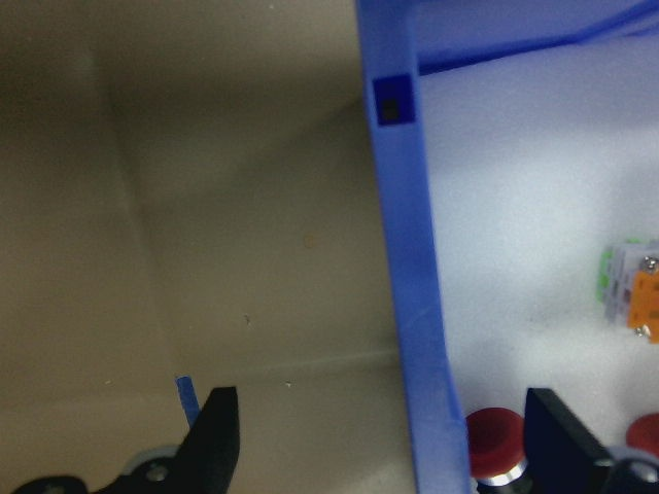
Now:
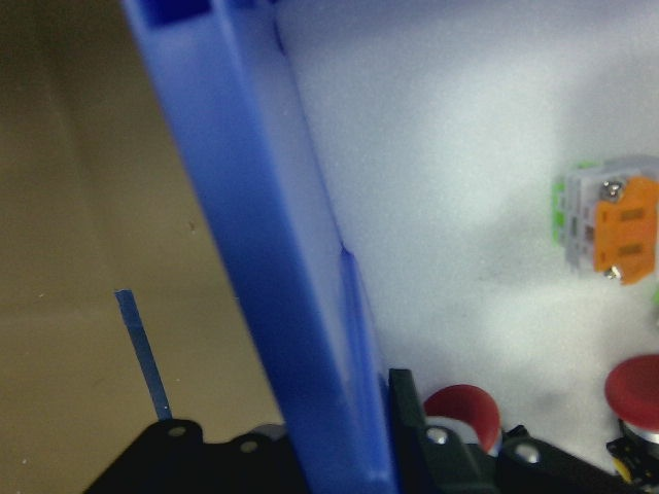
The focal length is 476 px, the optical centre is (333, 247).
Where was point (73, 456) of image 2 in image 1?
out of view
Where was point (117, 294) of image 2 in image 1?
[178, 381]
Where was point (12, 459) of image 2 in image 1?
out of view
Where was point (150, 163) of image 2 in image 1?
[213, 265]
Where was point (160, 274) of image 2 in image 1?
[217, 362]
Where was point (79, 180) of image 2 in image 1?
[149, 281]
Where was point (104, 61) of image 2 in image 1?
[177, 182]
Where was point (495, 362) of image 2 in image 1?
hidden
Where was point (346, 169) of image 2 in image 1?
hidden
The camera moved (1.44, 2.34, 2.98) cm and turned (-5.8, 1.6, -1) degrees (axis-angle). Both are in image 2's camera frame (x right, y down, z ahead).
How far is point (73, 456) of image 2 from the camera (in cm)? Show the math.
In image 1: out of view, so can't triangulate
Estimated depth: about 29.3 cm
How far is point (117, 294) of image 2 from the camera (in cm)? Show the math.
In image 1: (178, 381)
Lens distortion: small
Without the rotation = (178, 381) rotated by (5.8, -1.6, 1) degrees = (165, 329)
Shift in x = 165 - 117 = 48 px
Pixels from centre = 165 - 333 = -168 px
Depth = (focal length * move right - pixels from centre * move ahead) / shift = (476 * 1.44 - (-168) * 2.98) / 48 = (685.44 - (-500.64)) / 48 = 1186.08 / 48 = 24.7 cm
